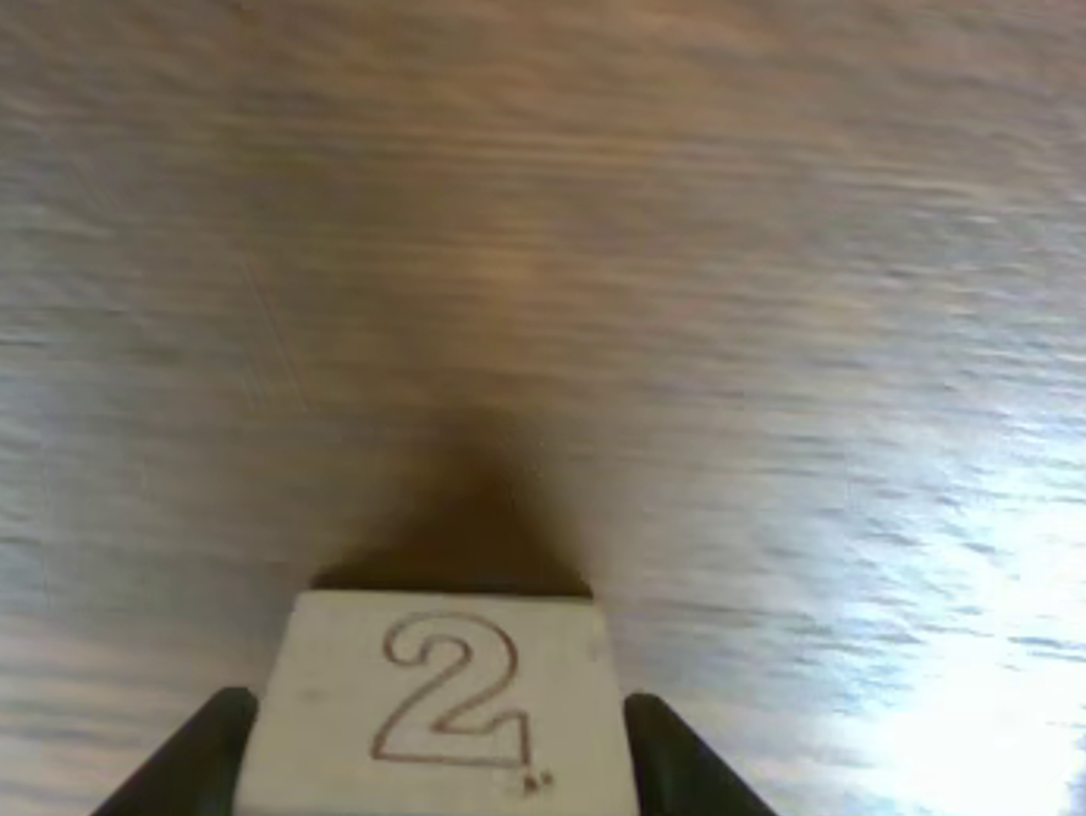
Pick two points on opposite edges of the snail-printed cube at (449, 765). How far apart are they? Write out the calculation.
Actual size ≈ 2.9 cm
Opposite edges: (246, 765), (629, 765)
Size in pixels = 629 - 246 = 383 px
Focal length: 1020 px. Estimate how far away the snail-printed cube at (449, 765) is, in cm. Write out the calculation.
Distance = focal length · actual size / size in pixels = 1020 · 2.9 / 383 = 7.7 cm
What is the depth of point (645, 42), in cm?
8.2
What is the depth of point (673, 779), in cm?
7.5
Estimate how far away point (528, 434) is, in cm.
9.5
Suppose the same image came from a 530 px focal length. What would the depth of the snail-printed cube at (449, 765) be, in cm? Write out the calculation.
Distance = focal length · actual size / size in pixels = 530 · 2.9 / 383 = 4.0 cm
